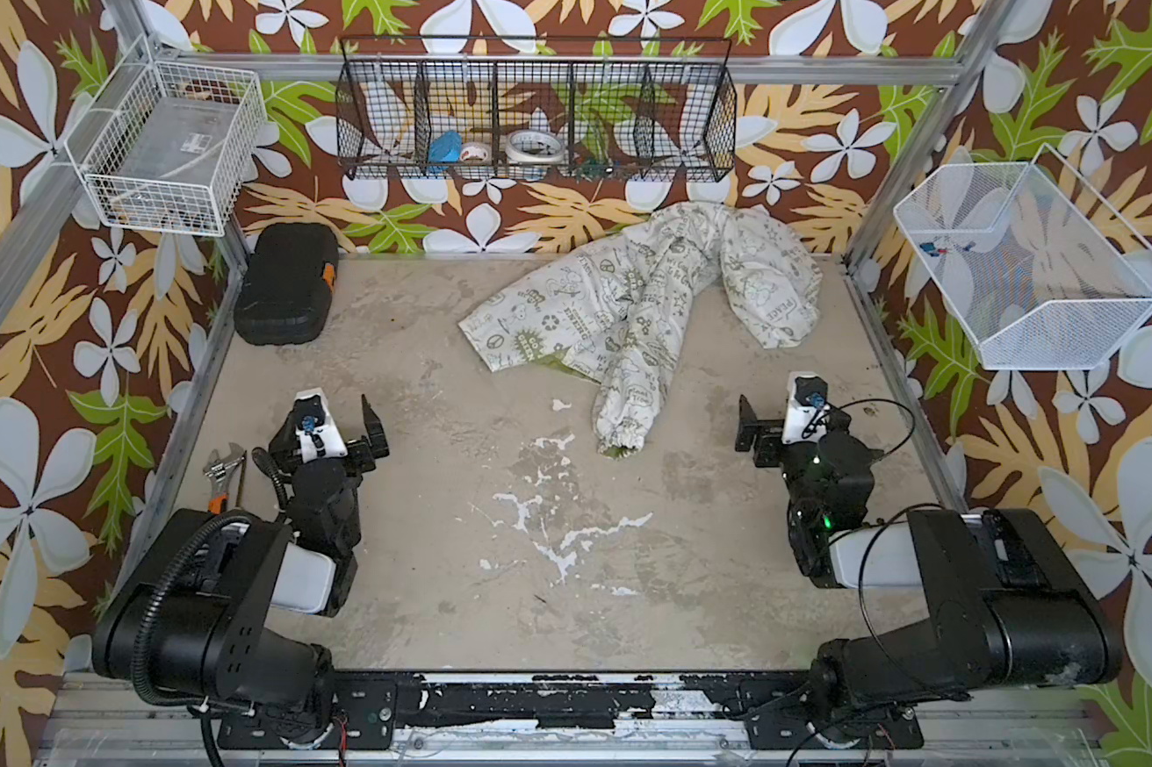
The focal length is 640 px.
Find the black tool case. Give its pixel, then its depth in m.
(290, 275), 1.124 m
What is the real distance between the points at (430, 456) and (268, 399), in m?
0.281
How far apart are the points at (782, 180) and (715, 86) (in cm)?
28.1
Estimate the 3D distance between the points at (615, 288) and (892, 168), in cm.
52.6
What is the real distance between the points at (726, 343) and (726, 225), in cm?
20.6
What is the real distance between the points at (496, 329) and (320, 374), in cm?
30.3
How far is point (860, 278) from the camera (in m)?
1.280
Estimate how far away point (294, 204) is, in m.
1.177
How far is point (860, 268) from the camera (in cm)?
127.1
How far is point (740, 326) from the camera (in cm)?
112.8
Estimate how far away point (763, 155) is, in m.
1.098
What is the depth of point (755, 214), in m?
1.166
